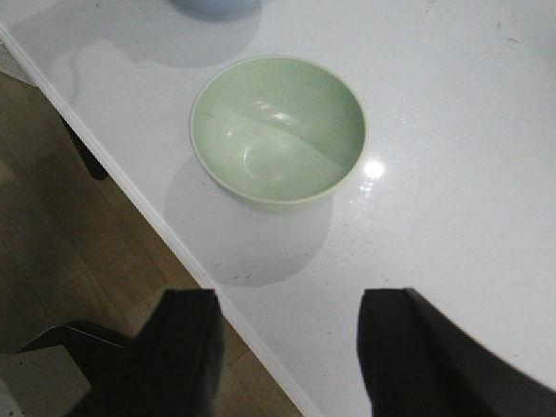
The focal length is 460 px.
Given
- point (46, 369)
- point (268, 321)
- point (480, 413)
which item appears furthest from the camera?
point (46, 369)

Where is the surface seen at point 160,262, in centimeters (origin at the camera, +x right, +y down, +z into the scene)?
(-29.3, 13.6, 116.8)

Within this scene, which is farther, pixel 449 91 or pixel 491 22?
pixel 491 22

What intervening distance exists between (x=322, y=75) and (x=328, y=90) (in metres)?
0.013

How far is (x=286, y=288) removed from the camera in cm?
35.5

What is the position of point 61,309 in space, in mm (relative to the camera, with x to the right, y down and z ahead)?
(-508, 238, 1107)

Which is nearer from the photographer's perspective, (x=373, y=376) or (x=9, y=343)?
(x=373, y=376)

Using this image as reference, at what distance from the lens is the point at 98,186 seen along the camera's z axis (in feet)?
4.084

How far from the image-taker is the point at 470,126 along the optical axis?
43.0 cm

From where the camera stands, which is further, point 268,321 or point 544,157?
point 544,157

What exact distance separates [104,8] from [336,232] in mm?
323

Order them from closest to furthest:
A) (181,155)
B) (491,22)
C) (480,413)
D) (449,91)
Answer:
(480,413)
(181,155)
(449,91)
(491,22)

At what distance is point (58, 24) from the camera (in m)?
0.451

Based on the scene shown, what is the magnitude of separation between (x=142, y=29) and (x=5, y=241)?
0.932 metres

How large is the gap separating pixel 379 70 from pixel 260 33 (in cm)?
12.4

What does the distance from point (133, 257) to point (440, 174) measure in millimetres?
927

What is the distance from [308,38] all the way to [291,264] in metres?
0.239

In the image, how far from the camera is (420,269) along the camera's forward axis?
1.207 ft

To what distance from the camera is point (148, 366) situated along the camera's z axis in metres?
0.085

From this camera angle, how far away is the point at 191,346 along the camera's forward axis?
9.0 centimetres

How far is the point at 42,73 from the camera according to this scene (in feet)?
1.400

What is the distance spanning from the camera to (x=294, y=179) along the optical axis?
38.0cm

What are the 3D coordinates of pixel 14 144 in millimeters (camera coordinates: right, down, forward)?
(-720, -175, 1282)
